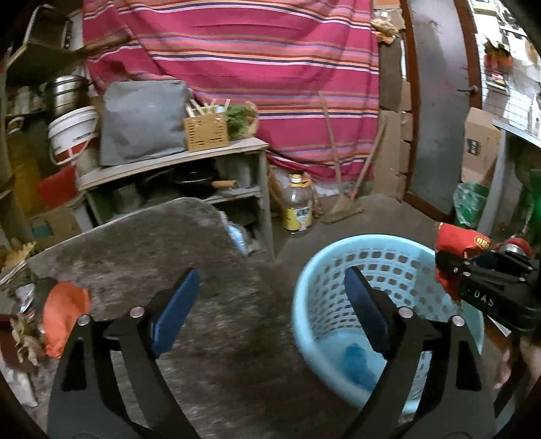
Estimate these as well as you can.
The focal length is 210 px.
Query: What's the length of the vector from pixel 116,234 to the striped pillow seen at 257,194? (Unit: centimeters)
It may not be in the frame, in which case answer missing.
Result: missing
